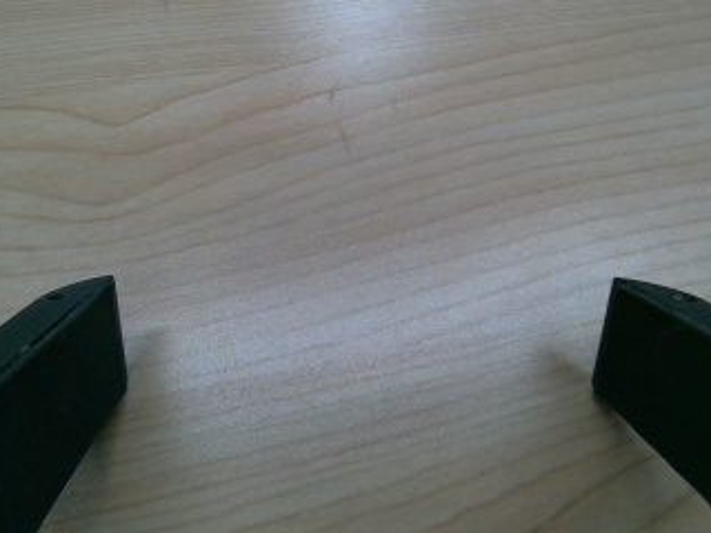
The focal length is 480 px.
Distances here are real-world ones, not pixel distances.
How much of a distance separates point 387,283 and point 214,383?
42mm

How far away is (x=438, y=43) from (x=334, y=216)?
67mm

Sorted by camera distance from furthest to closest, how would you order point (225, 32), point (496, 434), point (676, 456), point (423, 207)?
point (225, 32)
point (423, 207)
point (496, 434)
point (676, 456)

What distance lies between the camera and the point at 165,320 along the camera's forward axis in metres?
0.100

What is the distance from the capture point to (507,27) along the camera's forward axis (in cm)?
14.7

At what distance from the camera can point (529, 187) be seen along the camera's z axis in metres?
0.122

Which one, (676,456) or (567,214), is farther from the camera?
(567,214)

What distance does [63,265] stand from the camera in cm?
10.3

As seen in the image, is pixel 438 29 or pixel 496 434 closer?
pixel 496 434

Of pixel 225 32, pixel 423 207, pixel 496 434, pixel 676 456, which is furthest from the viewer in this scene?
pixel 225 32

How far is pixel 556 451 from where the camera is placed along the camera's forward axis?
0.311 feet

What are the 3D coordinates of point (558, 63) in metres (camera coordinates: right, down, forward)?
(0.057, -0.058, 0.141)

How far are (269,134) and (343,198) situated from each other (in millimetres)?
27

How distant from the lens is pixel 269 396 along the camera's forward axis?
0.095 m

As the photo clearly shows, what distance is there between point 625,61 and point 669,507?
0.117m

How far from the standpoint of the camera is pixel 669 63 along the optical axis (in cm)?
14.4

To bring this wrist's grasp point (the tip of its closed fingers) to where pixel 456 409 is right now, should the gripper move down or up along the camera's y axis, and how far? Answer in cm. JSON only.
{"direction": "down", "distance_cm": 2.1}

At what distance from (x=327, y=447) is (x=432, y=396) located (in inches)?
0.90

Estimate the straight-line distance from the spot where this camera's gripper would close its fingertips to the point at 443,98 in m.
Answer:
0.061

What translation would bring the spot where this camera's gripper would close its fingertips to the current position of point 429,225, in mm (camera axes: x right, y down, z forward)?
(17, -17, 1)

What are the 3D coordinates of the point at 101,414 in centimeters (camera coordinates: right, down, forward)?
(-4.1, 2.4, 7.4)

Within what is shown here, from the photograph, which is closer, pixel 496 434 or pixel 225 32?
pixel 496 434

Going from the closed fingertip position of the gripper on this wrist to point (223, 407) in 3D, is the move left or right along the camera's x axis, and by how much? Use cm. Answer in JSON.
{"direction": "left", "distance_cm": 2.6}

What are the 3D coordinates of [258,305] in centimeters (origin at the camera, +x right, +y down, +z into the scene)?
(-2.1, 0.8, 10.3)

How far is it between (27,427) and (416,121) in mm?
108

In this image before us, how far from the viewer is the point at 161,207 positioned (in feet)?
0.365

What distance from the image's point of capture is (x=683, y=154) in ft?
0.425
